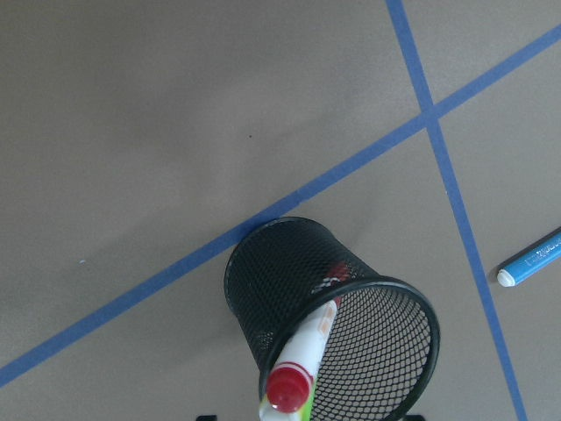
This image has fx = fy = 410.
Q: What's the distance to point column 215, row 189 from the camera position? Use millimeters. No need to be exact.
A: Estimated at 237 millimeters.
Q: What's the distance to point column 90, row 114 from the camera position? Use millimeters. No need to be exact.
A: Estimated at 205 millimeters.
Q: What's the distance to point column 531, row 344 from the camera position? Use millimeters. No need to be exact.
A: Estimated at 379 millimeters.
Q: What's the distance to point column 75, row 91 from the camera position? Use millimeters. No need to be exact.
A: Estimated at 200 millimeters.
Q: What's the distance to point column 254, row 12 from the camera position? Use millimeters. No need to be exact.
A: Estimated at 215 millimeters.
